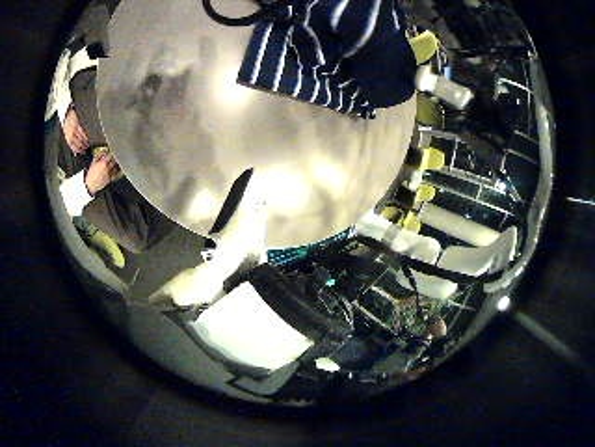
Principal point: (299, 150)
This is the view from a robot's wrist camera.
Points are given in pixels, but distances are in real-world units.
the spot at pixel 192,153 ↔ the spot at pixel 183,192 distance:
50 mm.
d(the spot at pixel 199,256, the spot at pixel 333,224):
1290 mm.
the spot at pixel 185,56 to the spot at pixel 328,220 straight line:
363 mm.
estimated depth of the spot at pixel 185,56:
104 mm.
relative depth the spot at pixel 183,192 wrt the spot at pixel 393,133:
-245 mm.
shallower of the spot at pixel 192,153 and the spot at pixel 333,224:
The spot at pixel 192,153.
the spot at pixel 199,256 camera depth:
838 mm.
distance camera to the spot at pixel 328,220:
286 mm.
